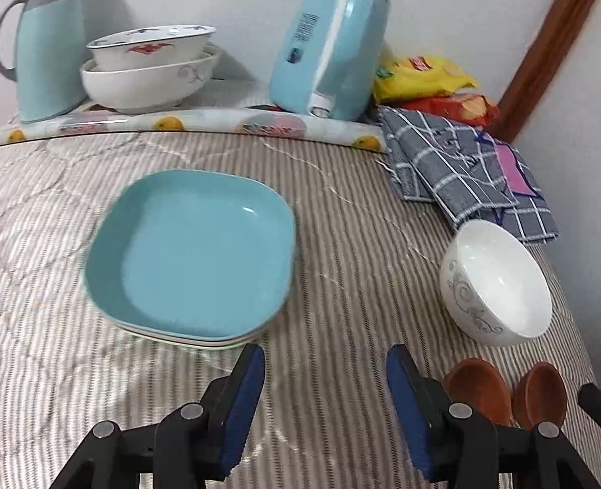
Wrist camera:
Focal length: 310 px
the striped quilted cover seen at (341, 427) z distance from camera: 0.18 metres
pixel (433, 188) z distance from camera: 0.30 metres
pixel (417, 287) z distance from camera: 0.27 metres
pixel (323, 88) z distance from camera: 0.34 metres
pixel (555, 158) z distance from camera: 0.44 metres
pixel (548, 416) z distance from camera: 0.18 metres
